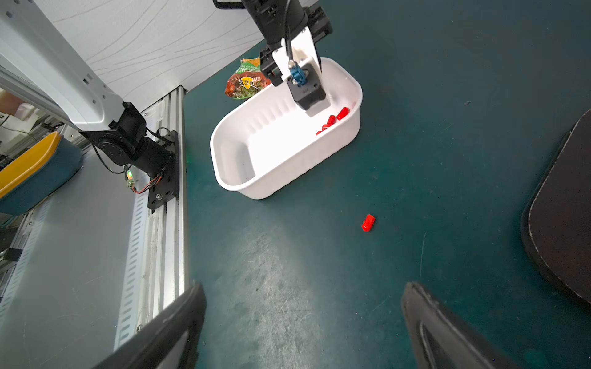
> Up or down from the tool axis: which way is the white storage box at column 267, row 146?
down
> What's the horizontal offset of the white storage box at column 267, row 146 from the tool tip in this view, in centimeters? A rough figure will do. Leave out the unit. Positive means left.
7
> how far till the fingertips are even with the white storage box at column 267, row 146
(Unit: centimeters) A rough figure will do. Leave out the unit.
33
